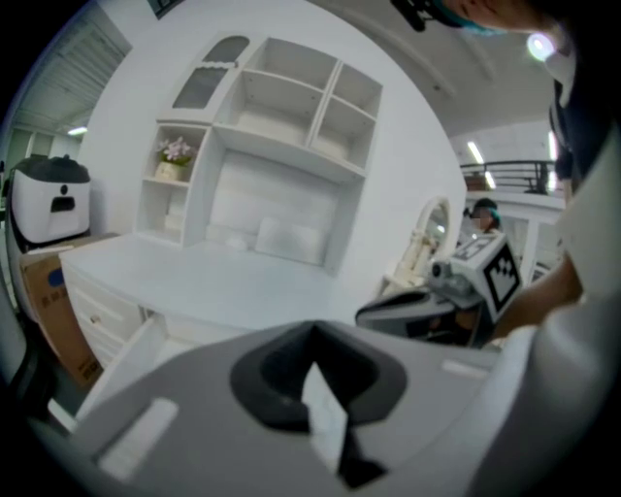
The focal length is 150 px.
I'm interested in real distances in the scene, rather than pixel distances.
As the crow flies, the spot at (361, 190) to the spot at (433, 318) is 63.9 centimetres.
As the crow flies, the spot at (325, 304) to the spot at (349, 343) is 38.8 centimetres.
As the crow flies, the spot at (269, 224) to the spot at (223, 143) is 47.7 centimetres.
